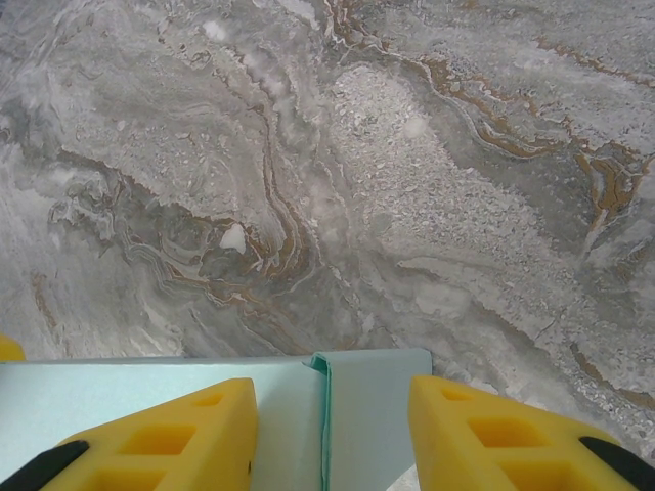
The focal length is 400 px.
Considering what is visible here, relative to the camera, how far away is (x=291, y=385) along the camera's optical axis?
0.327 feet

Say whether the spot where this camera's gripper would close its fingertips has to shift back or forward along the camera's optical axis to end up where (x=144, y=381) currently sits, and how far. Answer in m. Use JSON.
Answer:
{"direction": "forward", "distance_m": 0.030}

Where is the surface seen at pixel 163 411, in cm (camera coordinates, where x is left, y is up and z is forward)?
(3.2, -3.2, 7.5)

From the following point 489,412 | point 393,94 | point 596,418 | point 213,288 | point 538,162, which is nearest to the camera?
point 489,412

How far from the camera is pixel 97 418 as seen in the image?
0.409ft

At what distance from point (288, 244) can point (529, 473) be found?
7.30 inches

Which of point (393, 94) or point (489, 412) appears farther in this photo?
point (393, 94)

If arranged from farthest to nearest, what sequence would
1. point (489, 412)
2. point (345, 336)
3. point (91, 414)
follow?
point (345, 336), point (91, 414), point (489, 412)

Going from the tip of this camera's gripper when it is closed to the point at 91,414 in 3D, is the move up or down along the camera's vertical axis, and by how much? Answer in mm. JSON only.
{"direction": "down", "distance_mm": 19}

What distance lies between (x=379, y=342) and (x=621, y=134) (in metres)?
0.140

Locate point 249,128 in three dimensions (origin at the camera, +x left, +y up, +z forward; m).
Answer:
(0.054, 0.080, 0.271)

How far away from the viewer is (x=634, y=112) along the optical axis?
6.60 inches

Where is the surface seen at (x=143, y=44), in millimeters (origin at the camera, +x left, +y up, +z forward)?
(167, 182, 357)

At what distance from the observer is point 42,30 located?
0.466 m

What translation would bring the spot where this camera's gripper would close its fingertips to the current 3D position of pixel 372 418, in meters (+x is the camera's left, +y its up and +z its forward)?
(-0.012, -0.017, 0.027)

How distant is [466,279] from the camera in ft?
0.601

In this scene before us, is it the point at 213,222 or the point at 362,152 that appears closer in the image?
the point at 362,152

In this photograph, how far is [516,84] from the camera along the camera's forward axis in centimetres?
19.4

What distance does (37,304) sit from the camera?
0.337m

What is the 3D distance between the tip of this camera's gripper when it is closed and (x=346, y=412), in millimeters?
16

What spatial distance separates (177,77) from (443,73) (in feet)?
0.717

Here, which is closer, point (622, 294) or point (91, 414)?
point (91, 414)

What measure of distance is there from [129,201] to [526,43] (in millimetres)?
288

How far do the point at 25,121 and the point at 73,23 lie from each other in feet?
0.393

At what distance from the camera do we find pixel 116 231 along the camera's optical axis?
0.311 meters

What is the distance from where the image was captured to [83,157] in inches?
14.12

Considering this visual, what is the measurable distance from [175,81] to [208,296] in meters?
0.186
